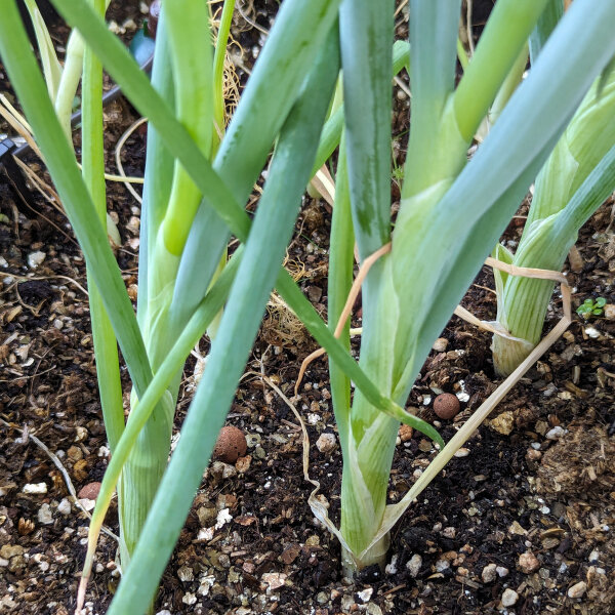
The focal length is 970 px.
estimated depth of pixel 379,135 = 38.2 cm
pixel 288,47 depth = 33.6 cm
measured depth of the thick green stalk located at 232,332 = 33.5 cm
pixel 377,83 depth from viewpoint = 37.1 cm
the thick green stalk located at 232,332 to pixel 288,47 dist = 10.0 cm
